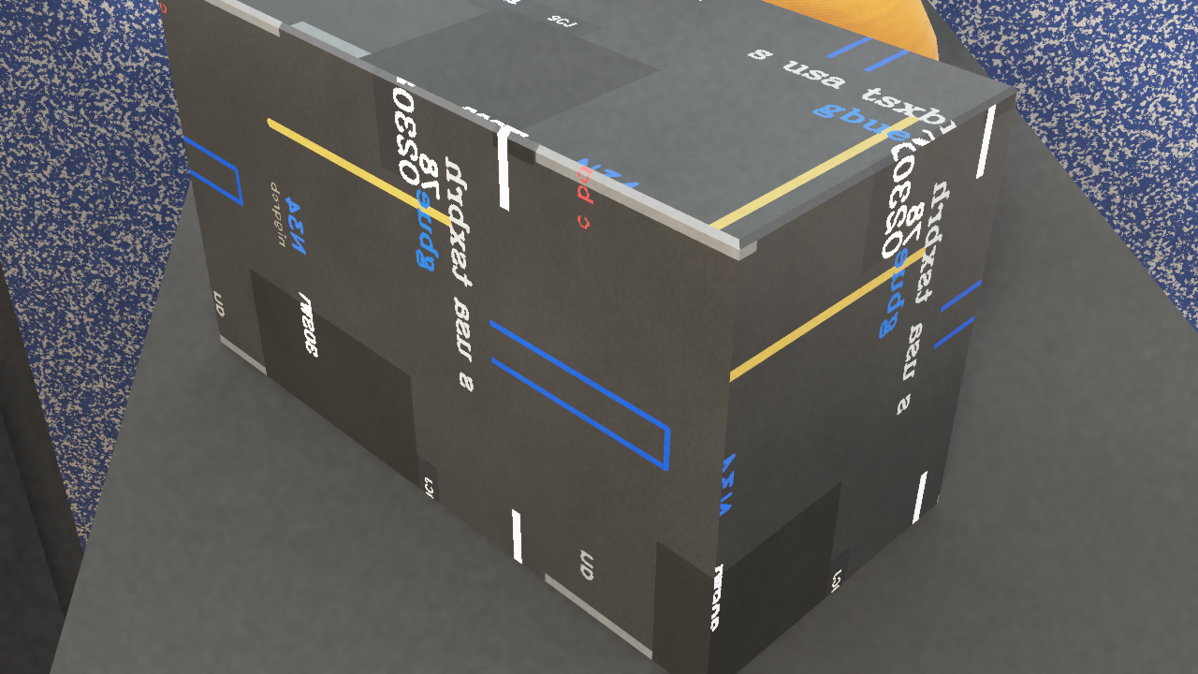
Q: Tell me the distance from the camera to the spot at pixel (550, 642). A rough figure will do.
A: About 22 cm.
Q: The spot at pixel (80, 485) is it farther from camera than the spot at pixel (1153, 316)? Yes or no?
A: yes
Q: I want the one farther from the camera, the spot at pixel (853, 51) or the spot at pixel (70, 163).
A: The spot at pixel (70, 163) lies farther out.
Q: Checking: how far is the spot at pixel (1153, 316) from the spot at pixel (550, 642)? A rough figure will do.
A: Roughly 16 cm in a straight line.
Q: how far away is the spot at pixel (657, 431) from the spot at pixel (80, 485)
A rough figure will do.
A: Around 85 cm, point to point.
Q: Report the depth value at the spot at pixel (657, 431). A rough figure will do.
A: Roughly 19 cm.
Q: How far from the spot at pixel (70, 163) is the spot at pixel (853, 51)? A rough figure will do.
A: It comes to 69 cm.
